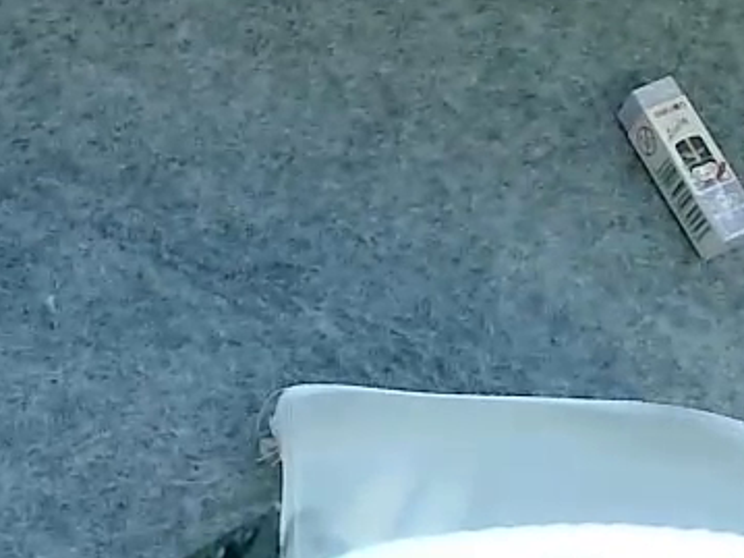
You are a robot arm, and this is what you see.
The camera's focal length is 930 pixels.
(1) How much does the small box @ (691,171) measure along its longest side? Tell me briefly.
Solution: About 5.9 centimeters.
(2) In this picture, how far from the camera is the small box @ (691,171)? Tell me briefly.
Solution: Roughly 29.5 centimeters from the viewpoint.
